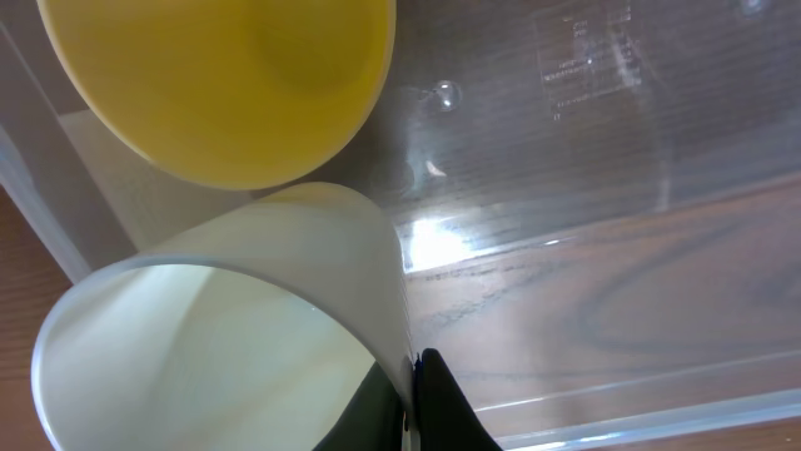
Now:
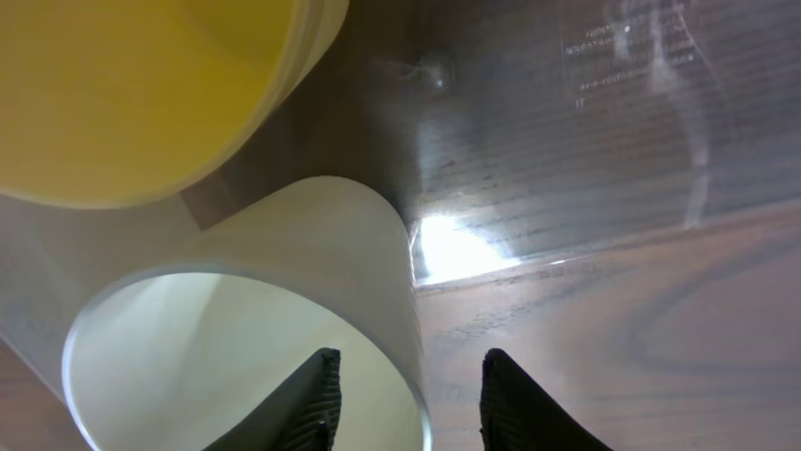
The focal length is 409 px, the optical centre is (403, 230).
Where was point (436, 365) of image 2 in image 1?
[421, 346]
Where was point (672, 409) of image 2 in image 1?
[617, 384]
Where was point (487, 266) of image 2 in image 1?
[460, 262]
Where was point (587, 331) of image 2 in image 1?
[543, 317]
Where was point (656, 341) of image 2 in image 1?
[599, 325]
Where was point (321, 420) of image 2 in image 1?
on the gripper
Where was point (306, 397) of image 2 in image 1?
on the gripper
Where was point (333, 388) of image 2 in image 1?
on the gripper
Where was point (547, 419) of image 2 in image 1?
on the gripper
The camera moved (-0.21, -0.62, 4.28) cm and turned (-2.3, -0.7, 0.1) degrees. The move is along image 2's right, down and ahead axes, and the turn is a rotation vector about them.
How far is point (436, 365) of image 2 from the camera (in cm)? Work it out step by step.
Match in image 1: (421, 346)
Lens distortion: small
Corrected for the turn = (421, 346) rotated by (2.3, 0.7, -0.1) degrees = (426, 328)
Parallax in y = 328 − 365 = -37 px
Pixels from centre = 328 − 230 = 98 px
Depth = (focal length × move down − pixels from centre × move ahead) ÷ parallax = (409 × (-0.62) − 98 × 4.28) ÷ (-37) = (-253.58 − 419.44) ÷ (-37) = -673.02 ÷ (-37) = 18.2 cm
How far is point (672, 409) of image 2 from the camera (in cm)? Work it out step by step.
Match in image 1: (617, 384)
Lens distortion: small
Corrected for the turn = (617, 384) rotated by (2.3, 0.7, -0.1) degrees = (621, 366)
Parallax in x = 621 − 672 = -51 px
Pixels from centre = 621 − 403 = 218 px
Depth = (focal length × move right − pixels from centre × move ahead) ÷ parallax = (409 × (-0.21) − 218 × 4.28) ÷ (-51) = (-85.89 − 933.04) ÷ (-51) = -1018.93 ÷ (-51) = 20.0 cm
